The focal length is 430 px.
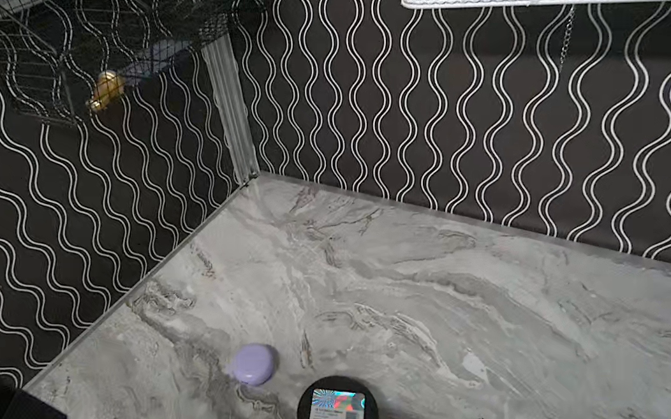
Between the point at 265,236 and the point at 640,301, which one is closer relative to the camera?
the point at 640,301

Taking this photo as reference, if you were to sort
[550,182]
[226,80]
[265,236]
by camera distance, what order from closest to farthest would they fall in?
[550,182], [265,236], [226,80]

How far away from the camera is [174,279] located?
2.094ft

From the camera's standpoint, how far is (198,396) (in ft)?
1.56

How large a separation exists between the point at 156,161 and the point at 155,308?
24.4 centimetres

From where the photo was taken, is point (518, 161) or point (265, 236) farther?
point (265, 236)

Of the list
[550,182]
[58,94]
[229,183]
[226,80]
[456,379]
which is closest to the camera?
[456,379]

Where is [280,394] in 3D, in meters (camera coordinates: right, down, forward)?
(-0.065, 0.199, 0.474)

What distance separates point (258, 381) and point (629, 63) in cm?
53.2

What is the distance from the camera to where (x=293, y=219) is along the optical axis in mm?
735

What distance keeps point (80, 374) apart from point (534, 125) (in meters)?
0.67

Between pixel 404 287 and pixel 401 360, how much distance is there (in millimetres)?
110

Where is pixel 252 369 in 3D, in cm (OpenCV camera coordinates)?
(-10.1, 17.6, 48.2)

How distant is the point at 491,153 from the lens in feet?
2.17

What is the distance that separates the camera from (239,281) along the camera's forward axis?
0.62 meters

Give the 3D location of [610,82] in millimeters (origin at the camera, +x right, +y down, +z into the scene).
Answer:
(306, -132, 560)

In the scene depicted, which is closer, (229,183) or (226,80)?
(226,80)

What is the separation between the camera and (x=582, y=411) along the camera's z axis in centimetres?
44.9

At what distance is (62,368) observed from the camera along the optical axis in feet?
1.69

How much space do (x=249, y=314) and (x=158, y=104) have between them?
14.33 inches

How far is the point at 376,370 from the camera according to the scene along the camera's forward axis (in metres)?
0.49

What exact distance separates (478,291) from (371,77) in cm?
33.2

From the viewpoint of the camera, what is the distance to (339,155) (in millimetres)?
788
